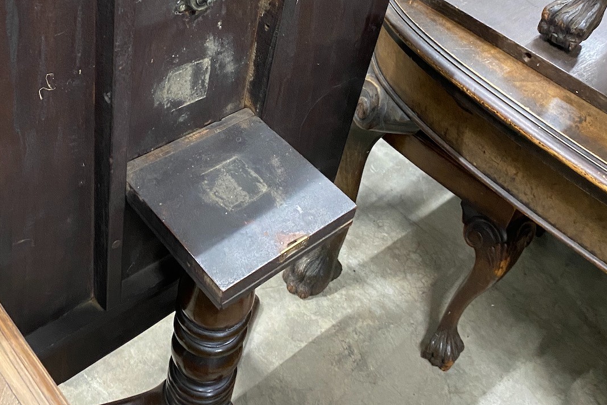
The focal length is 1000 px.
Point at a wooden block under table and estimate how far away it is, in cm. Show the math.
Pixel: (234, 204)
Opposite edges: (127, 184), (350, 223)
Size in pixels = √((350 - 127)² + (223 - 184)²) = 226 px
Real size ≈ 25.7 cm
Depth = focal length · real size / size in pixels = 1000 · 25.7 / 226 = 113.7 cm
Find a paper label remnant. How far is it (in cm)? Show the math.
Pixel: (232, 184)
Opposite edges: (201, 187), (266, 184)
Size in pixels = √((266 - 201)² + (187 - 184)²) = 65 px
Real size ≈ 7.5 cm
Depth = focal length · real size / size in pixels = 1000 · 7.5 / 65 = 115.4 cm
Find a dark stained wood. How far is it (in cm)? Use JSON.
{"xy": [114, 40], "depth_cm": 100.2}
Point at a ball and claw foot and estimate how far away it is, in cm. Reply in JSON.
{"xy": [571, 19], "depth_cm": 134.0}
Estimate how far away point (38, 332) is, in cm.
122.4
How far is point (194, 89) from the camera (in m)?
1.17
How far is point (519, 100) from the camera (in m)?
1.31
